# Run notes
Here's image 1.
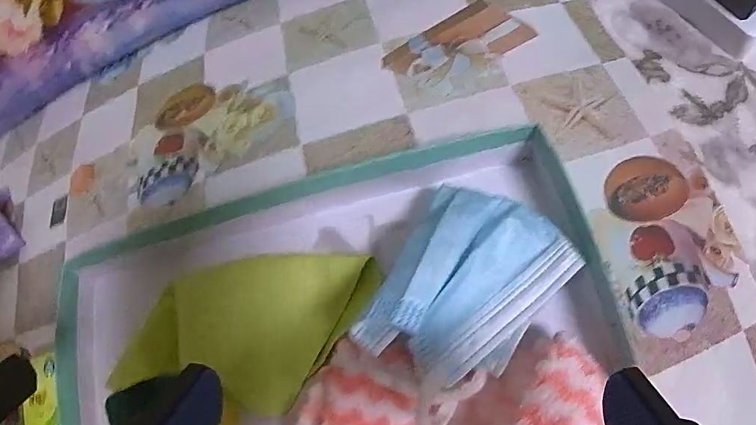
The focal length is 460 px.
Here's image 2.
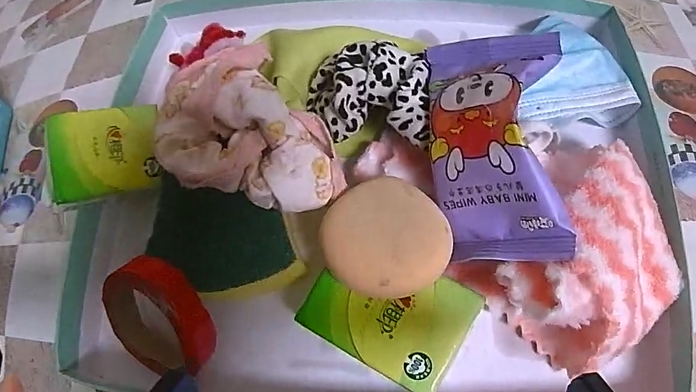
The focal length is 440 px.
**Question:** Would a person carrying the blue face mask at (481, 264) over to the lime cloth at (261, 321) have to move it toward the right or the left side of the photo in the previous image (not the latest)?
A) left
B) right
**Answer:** A

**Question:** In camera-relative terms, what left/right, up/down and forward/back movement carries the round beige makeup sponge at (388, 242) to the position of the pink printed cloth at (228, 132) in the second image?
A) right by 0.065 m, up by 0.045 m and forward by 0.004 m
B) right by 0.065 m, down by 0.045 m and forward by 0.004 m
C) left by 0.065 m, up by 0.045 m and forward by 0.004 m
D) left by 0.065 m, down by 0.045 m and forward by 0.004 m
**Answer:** C

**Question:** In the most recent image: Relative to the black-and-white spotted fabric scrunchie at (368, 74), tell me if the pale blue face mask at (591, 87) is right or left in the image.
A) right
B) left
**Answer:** A

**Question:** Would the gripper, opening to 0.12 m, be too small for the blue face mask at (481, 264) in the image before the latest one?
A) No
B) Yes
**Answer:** A

